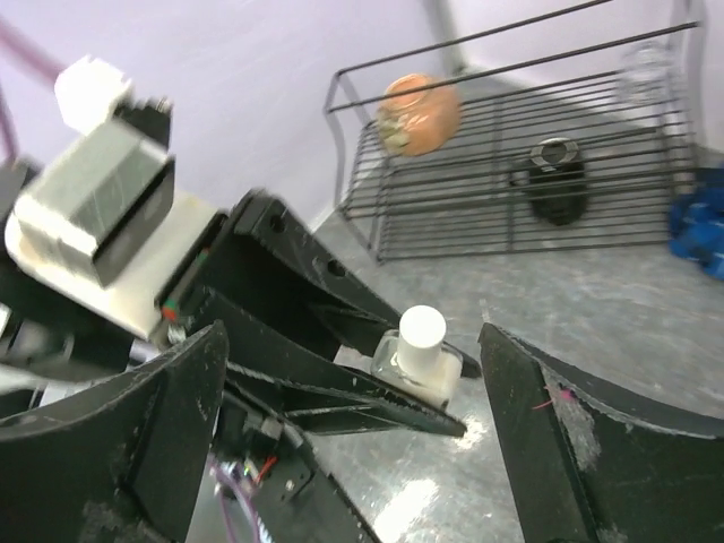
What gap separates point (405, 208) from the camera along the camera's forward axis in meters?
0.796

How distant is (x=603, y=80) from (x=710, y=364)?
0.454 metres

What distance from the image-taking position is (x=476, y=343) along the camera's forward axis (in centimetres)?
63.0

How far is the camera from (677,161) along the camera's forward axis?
62.3cm

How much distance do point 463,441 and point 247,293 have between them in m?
0.481

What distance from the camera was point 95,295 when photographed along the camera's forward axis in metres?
0.152

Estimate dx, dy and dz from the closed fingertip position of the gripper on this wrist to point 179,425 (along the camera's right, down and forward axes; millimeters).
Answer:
(-42, 17, -42)

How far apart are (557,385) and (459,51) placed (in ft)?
3.163

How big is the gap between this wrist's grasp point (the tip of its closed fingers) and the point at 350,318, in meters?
0.053

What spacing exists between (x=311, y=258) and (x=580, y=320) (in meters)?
0.510

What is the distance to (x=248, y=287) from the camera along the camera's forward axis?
0.614 feet

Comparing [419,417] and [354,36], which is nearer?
[419,417]

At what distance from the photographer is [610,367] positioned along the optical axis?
54.6 centimetres

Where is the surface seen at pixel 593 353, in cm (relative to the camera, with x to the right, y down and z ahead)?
(29.8, 10.3, 56.1)

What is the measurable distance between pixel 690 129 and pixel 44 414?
80.0 cm

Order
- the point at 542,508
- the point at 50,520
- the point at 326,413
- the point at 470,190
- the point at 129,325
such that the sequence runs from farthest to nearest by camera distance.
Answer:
1. the point at 470,190
2. the point at 326,413
3. the point at 129,325
4. the point at 542,508
5. the point at 50,520

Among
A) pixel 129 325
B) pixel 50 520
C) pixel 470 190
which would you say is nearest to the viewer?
pixel 50 520

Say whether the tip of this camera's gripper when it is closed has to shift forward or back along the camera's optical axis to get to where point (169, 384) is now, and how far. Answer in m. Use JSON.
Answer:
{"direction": "back", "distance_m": 0.048}

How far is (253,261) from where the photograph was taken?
188 millimetres

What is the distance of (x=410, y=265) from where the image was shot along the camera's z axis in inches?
29.05

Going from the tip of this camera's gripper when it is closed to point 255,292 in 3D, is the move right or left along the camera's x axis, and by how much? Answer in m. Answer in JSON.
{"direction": "left", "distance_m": 0.043}

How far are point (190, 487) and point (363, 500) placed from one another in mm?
546

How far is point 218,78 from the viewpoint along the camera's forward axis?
0.674m

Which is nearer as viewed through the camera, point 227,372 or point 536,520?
point 536,520

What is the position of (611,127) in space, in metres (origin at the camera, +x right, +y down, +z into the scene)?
(0.401, -0.232, 0.699)

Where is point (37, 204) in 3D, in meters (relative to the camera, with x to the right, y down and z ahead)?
(-0.086, -0.018, 0.117)

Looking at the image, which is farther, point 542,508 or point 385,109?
point 385,109
